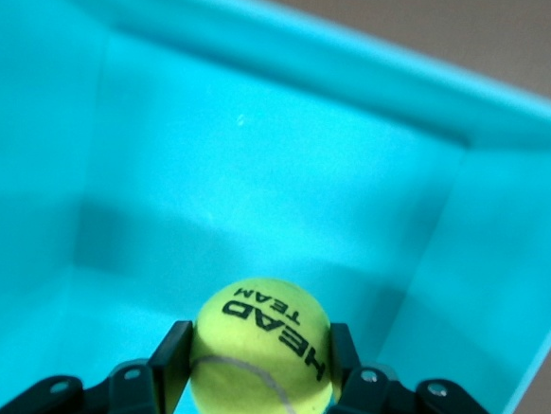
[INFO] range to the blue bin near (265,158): 0.226m
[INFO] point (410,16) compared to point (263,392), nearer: point (263,392)
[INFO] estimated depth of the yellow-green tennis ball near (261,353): 0.131m
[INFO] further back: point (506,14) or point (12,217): point (506,14)
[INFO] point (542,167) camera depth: 0.167m
